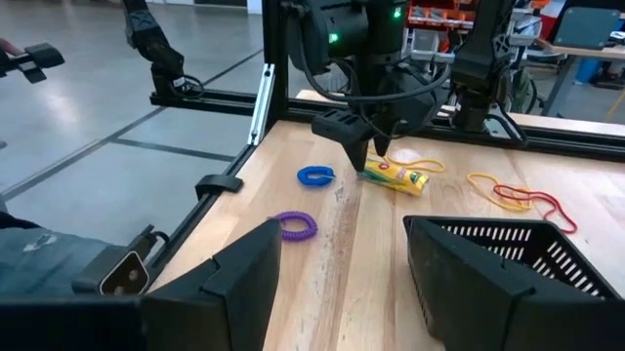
Prompt: Can you tell how far point (205, 269) is from the camera? (Unit: inches) A rough figure will do.
Response: roughly 3 inches

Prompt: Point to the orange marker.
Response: orange marker not visible

Prompt: Give the depth of point (109, 187) relative to the camera. (Unit: inches) A rough figure will do.
Response: roughly 71 inches

Prompt: Point to the black basket.
Response: (508, 248)

